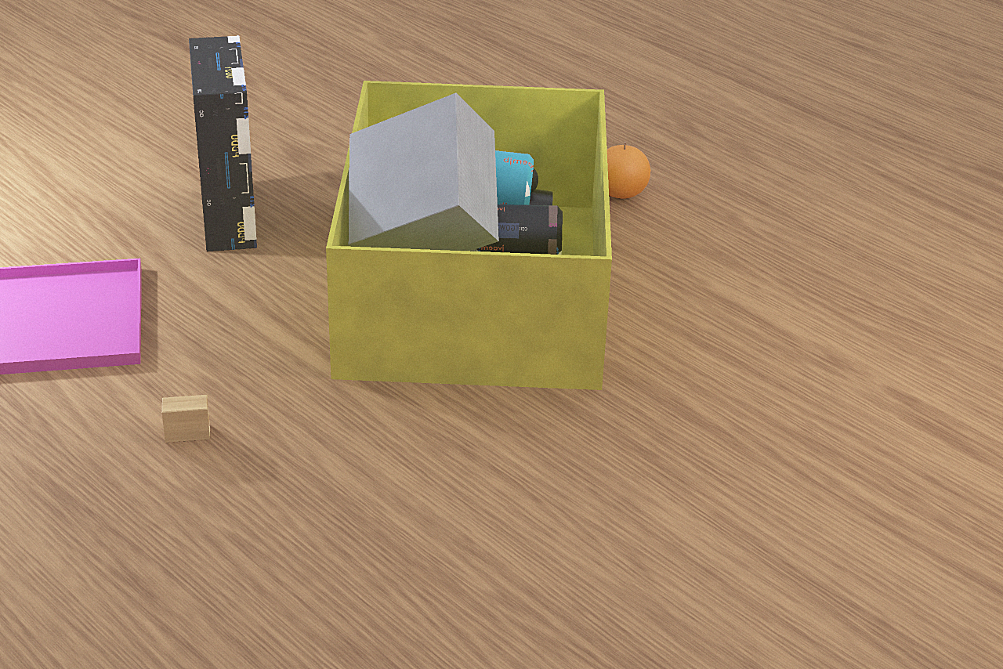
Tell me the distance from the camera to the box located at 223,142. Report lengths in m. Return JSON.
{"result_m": 1.97}
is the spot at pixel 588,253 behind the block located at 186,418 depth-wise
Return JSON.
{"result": true}
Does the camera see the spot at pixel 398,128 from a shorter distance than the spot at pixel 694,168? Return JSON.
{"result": true}
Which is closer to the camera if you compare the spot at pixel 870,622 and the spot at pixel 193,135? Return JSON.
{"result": "spot at pixel 870,622"}
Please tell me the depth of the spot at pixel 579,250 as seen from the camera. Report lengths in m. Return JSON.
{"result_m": 2.07}
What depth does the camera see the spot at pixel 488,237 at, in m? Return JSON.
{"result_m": 1.81}
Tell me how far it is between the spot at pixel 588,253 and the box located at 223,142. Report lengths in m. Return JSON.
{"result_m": 0.47}
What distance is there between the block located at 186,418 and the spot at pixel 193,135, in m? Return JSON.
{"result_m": 0.69}
